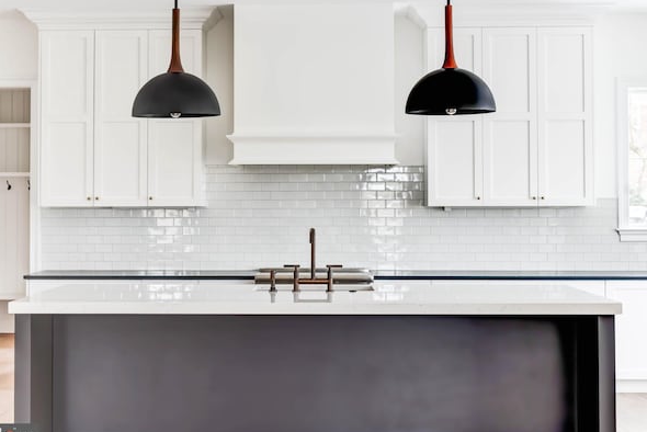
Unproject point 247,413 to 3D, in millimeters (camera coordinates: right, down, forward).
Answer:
(-334, 867, 3003)

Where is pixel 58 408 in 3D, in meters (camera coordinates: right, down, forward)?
(-1.16, 0.84, 2.99)

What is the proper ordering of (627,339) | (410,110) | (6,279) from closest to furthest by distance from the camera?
(410,110), (627,339), (6,279)

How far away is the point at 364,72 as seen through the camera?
482 cm

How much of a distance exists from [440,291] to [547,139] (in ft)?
7.44

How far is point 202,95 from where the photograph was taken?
3.29 m

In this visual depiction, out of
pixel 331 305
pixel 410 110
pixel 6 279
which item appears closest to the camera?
pixel 331 305

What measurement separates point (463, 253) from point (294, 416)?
2.55 m

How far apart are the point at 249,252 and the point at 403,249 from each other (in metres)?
1.16

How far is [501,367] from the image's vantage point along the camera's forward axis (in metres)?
2.99

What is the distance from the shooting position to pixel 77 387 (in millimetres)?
3000

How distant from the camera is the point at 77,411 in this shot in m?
3.00

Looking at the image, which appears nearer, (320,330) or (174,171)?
(320,330)

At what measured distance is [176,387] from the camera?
9.81 feet

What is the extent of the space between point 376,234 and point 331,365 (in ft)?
7.52

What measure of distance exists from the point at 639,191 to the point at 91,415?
4.27m

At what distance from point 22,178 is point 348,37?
392cm

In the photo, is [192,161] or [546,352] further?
[192,161]

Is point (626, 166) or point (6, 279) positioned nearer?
point (626, 166)

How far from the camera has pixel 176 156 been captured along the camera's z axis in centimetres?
490

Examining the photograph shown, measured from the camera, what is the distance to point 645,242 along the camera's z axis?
5220 mm

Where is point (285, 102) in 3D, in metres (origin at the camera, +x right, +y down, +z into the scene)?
(-0.27, -0.80, 4.81)

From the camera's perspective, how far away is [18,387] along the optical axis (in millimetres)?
2925
